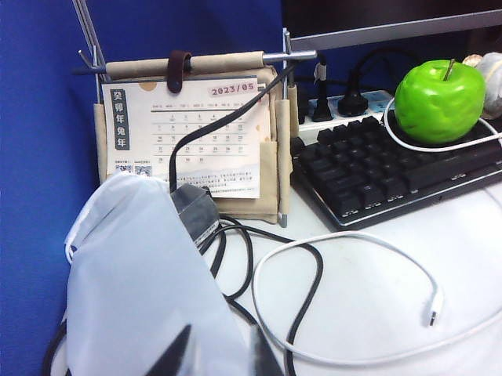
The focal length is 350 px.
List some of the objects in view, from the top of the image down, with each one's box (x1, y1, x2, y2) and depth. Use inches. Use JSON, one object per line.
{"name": "computer monitor", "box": [282, 0, 502, 50], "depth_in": 14.4}
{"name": "black plug", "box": [312, 53, 333, 122], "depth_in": 18.4}
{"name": "green apple", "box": [395, 60, 485, 144], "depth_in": 12.9}
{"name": "black plug", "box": [338, 70, 368, 116], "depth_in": 18.2}
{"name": "desk calendar", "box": [103, 76, 271, 198], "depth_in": 13.9}
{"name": "black plug", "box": [296, 85, 309, 125], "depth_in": 18.7}
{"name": "white power strip", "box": [299, 90, 392, 145], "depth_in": 19.7}
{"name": "black keyboard", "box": [291, 117, 502, 230], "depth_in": 13.7}
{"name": "white drawstring bag", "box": [67, 172, 249, 376], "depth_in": 9.4}
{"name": "white charging cable", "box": [252, 231, 502, 367], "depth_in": 10.2}

